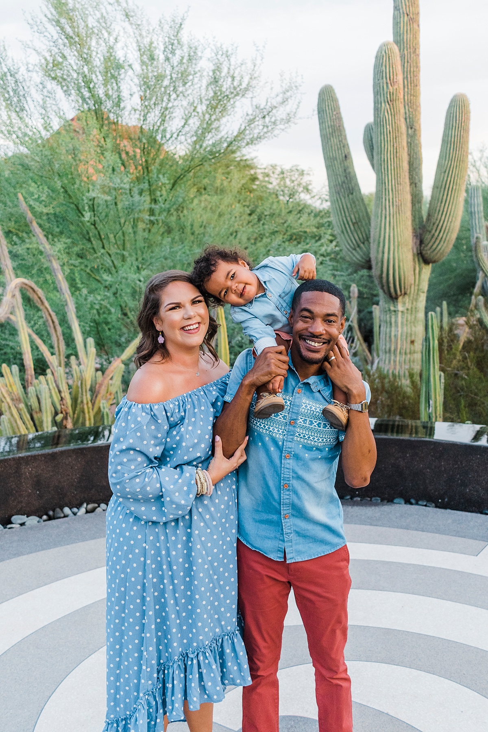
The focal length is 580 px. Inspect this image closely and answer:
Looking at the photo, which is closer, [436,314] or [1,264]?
[1,264]

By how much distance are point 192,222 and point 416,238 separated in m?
4.67

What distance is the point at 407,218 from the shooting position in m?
8.01

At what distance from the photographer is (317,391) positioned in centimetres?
189

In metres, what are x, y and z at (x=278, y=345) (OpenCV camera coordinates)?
(0.12, -0.07, 2.00)

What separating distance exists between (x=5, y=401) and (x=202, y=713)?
4.12m

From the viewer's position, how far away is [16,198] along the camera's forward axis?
34.4 feet

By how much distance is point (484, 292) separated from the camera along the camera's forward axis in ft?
34.1

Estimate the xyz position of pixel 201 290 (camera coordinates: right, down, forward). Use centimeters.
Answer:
(-16, -28, 216)

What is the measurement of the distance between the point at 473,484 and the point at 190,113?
9193mm

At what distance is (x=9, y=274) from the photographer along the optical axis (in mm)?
5816

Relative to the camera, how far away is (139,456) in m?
1.85

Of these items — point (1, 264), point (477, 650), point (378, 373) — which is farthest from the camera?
point (378, 373)

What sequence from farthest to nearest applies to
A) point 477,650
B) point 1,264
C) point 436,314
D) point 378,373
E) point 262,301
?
1. point 436,314
2. point 378,373
3. point 1,264
4. point 477,650
5. point 262,301

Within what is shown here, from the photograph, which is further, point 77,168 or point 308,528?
point 77,168

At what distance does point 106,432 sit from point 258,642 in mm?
3319

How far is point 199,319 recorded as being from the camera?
1994mm

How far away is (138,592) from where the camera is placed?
1.88 meters

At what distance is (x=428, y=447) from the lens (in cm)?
447

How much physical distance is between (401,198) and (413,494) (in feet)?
15.5

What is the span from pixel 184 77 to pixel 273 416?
1046cm

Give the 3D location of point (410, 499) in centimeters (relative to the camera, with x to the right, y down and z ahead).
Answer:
(133, 106, 462)

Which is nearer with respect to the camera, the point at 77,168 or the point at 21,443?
the point at 21,443
